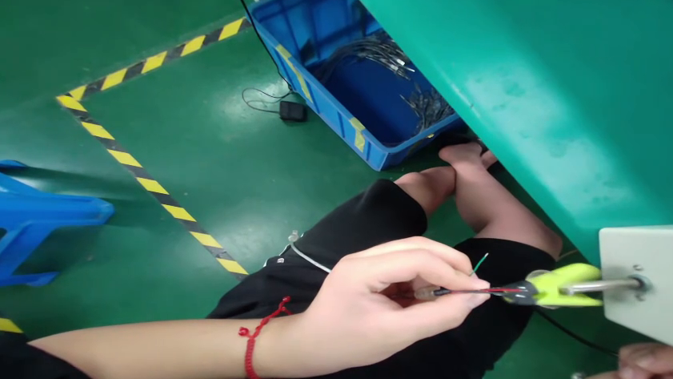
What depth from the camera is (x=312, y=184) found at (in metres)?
0.948

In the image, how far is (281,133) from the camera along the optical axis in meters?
0.962

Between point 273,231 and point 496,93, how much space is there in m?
0.878

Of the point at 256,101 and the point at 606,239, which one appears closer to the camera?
the point at 606,239

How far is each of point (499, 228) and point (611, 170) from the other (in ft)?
1.071

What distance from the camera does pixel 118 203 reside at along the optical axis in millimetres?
985

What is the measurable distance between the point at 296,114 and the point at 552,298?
947 mm

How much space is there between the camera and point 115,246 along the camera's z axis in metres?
0.978

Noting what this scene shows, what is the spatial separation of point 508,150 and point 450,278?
127 millimetres

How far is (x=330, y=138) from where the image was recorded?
952 mm

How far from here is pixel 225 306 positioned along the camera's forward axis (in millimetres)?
303

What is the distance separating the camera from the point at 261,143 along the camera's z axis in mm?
968

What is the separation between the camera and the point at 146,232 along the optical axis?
969 mm

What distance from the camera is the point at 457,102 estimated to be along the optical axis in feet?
0.588

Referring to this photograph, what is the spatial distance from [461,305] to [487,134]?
0.500 ft

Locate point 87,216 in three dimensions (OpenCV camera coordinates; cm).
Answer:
(-82.6, 13.3, 99.3)

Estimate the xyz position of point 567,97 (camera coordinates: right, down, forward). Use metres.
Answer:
(0.167, -0.089, 0.172)

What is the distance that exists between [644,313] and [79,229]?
1377mm

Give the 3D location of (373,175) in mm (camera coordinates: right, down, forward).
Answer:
(140, -64, 935)
